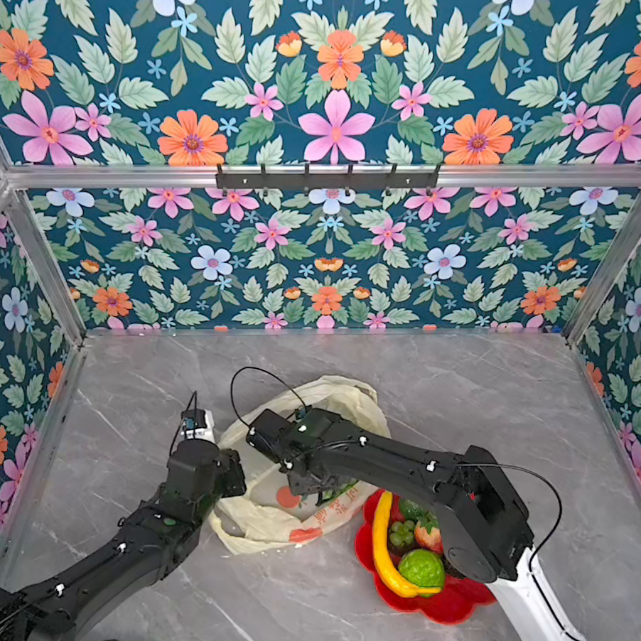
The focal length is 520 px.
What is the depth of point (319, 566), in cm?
88.7
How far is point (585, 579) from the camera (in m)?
0.872
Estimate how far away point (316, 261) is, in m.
1.120
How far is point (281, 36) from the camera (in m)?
0.786
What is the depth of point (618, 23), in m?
0.773
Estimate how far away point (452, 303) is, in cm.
121.7
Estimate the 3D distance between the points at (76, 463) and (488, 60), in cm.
100.5
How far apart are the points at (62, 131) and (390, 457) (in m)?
0.785
